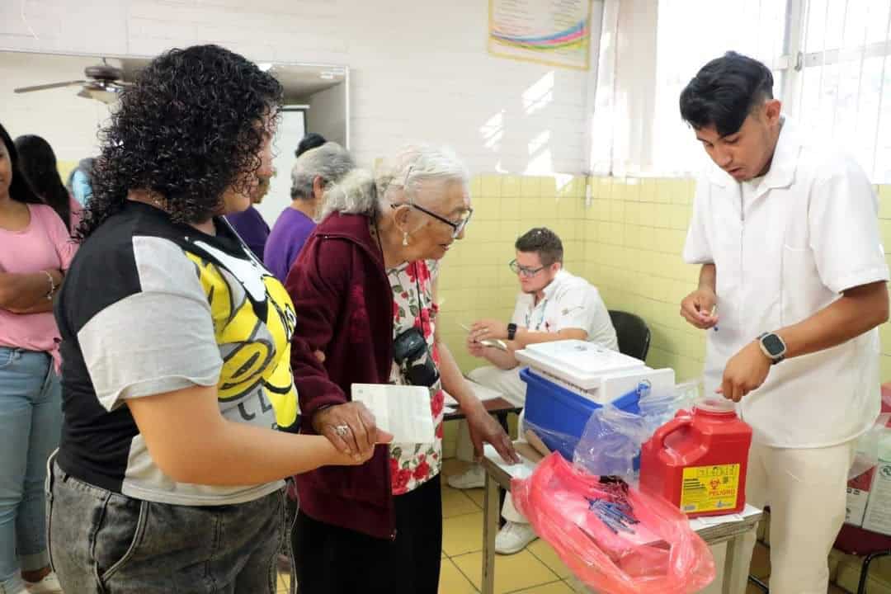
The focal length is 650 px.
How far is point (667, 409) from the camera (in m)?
1.689
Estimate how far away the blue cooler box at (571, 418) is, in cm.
178.9
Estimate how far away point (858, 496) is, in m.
2.248
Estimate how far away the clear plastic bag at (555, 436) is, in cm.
179.9
